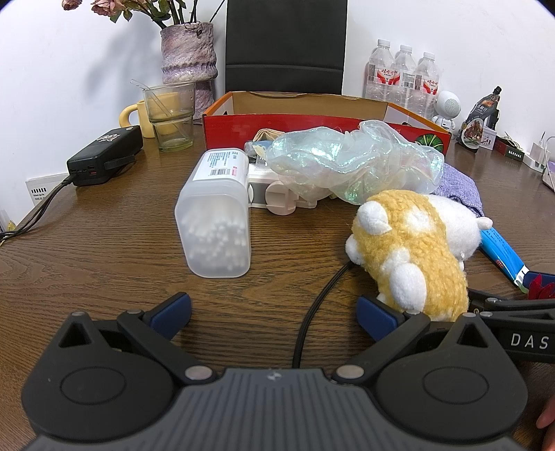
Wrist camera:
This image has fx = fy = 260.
Check the photo: how much farther is pixel <360, 102> than pixel <218, 324>?

31.2 cm

Can you tell me which is farther away, pixel <440, 208> or pixel <118, 74>?

Pixel <118, 74>

For pixel <337, 160> and pixel <445, 188>, which is farther from the camera?

Pixel <445, 188>

